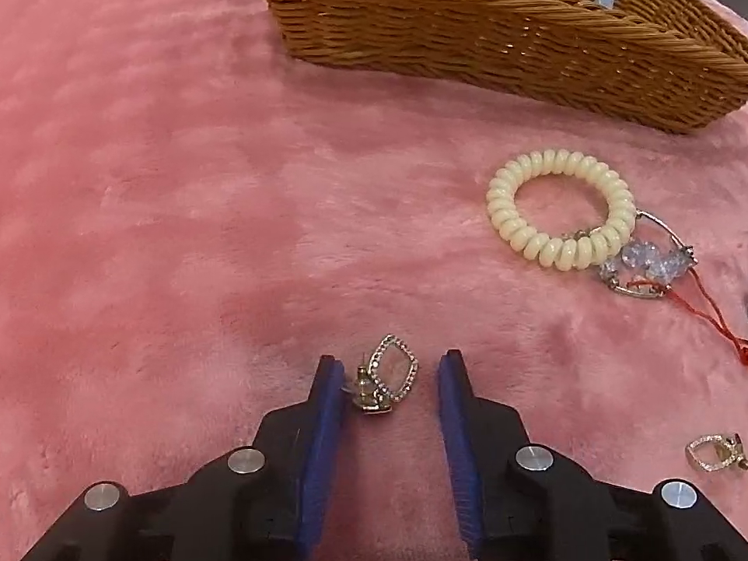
Prompt: To get the wicker basket at (x=494, y=38) out of the picture by the shortest sideways route, do I slide it left or right?
[A] right
[B] left
Response: [A] right

Prompt: If we cropped this photo down to only its left half, would the part of the wicker basket at (x=494, y=38) still be in it?
[A] no
[B] yes
Response: [A] no

